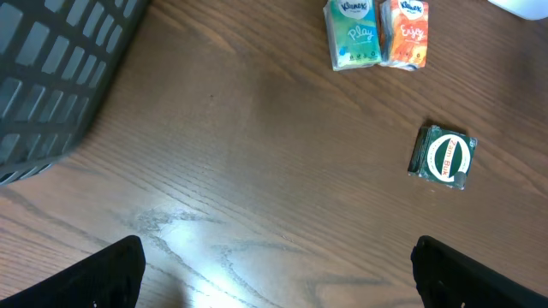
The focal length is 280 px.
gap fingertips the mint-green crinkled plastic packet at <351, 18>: 0.285 meters
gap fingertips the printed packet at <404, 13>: 0.313 meters
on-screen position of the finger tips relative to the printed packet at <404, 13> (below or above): below
